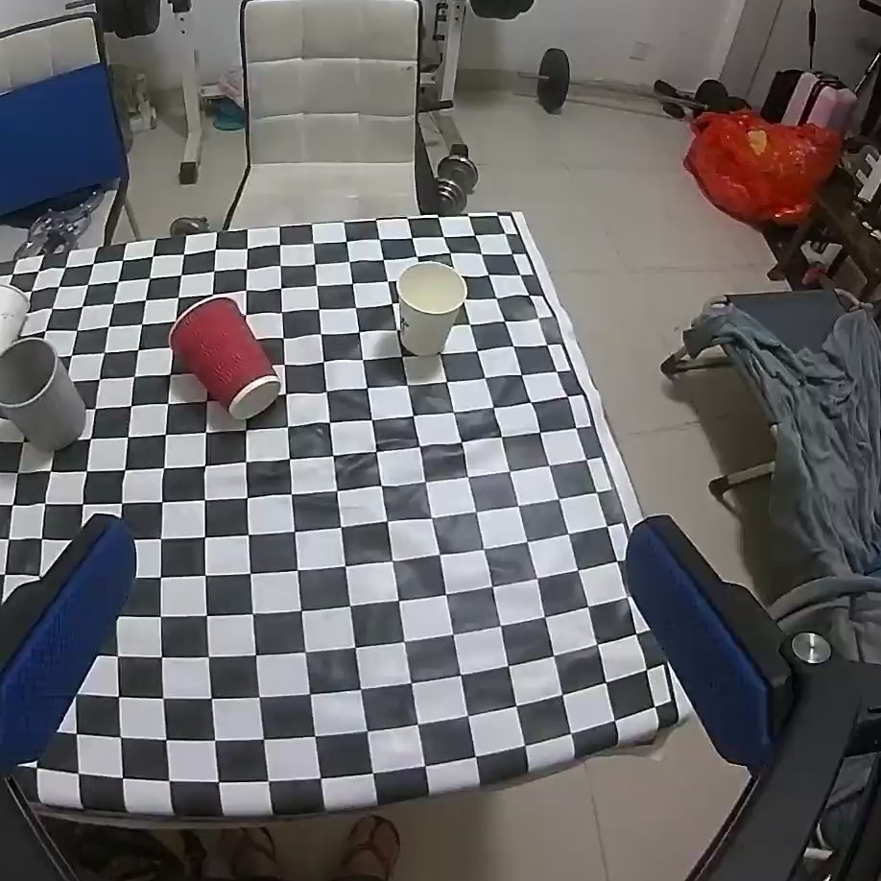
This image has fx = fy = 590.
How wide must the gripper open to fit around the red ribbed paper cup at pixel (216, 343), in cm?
7.5 cm
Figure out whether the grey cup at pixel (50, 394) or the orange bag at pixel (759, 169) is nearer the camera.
the grey cup
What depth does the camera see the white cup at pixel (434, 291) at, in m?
0.645 m
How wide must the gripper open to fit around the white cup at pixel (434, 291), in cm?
6.3 cm
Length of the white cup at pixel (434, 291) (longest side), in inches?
4.1 in
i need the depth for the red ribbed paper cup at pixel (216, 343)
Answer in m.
0.598 m
